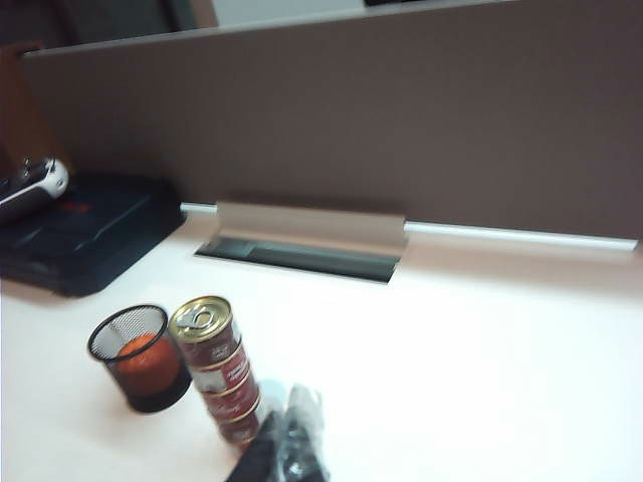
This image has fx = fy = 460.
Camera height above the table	17.0 in.
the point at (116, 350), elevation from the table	2.7 in.
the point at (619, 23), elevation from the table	12.0 in.
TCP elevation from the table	13.8 in.
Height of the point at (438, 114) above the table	8.2 in.
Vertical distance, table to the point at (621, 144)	6.5 in.
